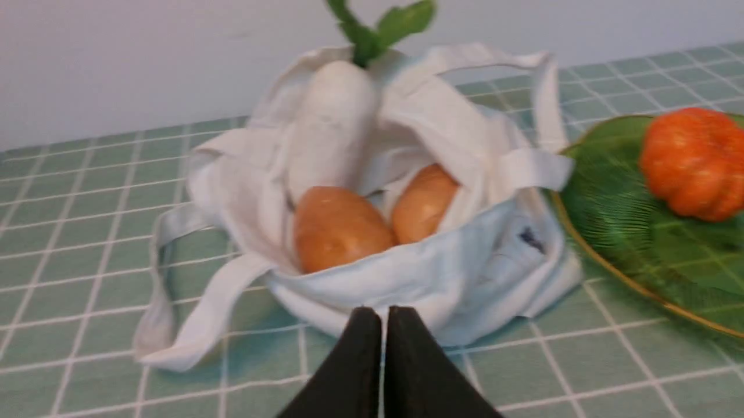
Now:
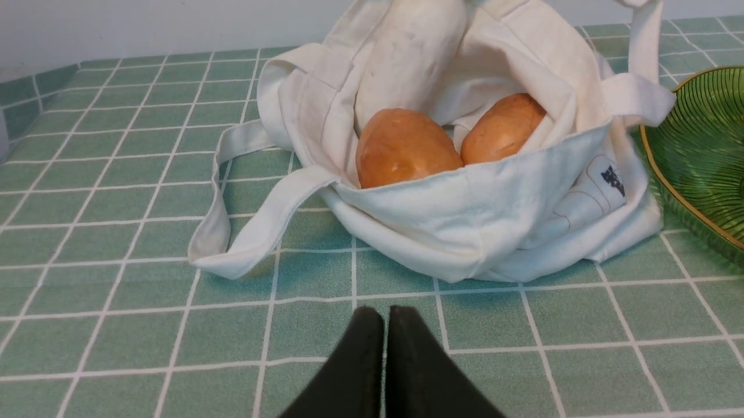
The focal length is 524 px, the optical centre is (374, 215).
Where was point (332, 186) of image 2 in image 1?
[270, 272]
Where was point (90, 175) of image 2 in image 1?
[26, 272]
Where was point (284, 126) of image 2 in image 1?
[217, 211]
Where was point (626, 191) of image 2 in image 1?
[544, 247]
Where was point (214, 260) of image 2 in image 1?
[161, 356]
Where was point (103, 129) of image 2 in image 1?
[35, 221]
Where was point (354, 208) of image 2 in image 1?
[294, 291]
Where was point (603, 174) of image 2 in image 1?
[520, 235]
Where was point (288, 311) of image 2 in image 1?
[240, 398]
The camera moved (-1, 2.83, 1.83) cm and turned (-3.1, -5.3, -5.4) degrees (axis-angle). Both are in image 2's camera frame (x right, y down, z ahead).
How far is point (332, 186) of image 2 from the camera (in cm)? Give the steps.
Match in image 1: (270, 272)
Lens distortion: small
Corrected for the turn = (270, 272) rotated by (3.1, 5.3, 5.4) degrees = (316, 235)
Shift in y = 235 - 186 = 49 px
Pixels from centre = 235 - 215 = 20 px
Depth = (focal length × move down - pixels from centre × move ahead) / shift = (524 × 2.83 - 20 × 1.83) / 49 = (1482.92 - 36.6) / 49 = 1446.32 / 49 = 29.5 cm
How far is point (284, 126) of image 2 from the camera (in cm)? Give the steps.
Match in image 1: (217, 211)
Lens distortion: small
Corrected for the turn = (217, 211) rotated by (3.1, 5.3, 5.4) degrees = (271, 171)
Shift in y = 171 - 126 = 45 px
Pixels from centre = 171 - 215 = -44 px
Depth = (focal length × move down - pixels from centre × move ahead) / shift = (524 × 2.83 - (-44) × 1.83) / 45 = (1482.92 - (-80.52)) / 45 = 1563.44 / 45 = 34.7 cm
